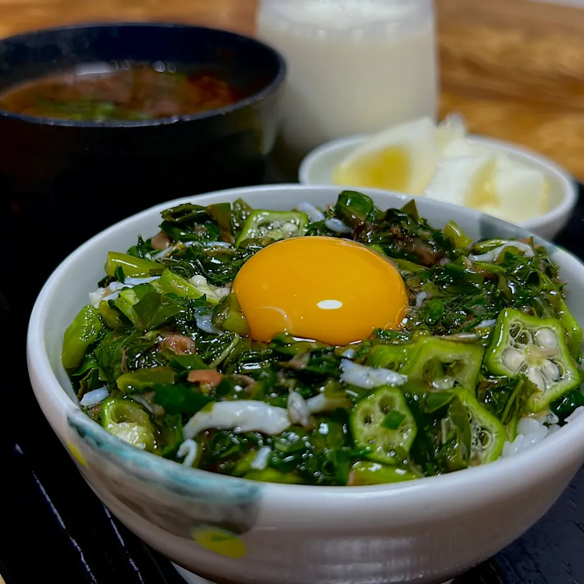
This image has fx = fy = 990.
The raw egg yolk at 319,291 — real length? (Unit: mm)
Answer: close to 40 mm
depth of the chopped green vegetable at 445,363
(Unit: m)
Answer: I'd estimate 0.212 m.
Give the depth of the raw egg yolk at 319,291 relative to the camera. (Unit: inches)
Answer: Around 8.9 in.
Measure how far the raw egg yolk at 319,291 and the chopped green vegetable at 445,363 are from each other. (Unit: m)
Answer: Looks like 0.034 m.
